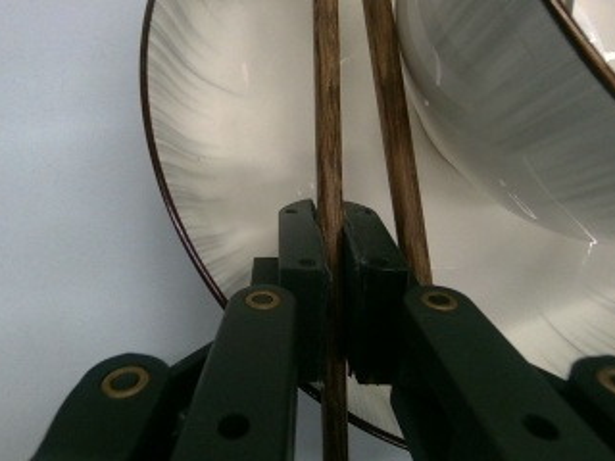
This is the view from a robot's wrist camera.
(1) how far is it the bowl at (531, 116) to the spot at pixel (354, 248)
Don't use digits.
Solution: Four centimetres
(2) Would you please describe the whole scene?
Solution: A dark gripper with brass-coloured rings at its joints reaches in from the bottom of the view. Beyond it, two thin brown wooden sticks lie across a glossy white dish with a dark brown rim, and another white dish with a similar rim sits at the upper right. The surface around them is plain and pale bluish grey.
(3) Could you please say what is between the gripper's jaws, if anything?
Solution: A thin brown wooden stick, which looks like a chopstick, is between the jaws.
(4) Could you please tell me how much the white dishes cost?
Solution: I'm sorry, but the price of the dishes can't be told from this photo.
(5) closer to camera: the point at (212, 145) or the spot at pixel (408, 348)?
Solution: The spot at pixel (408, 348)
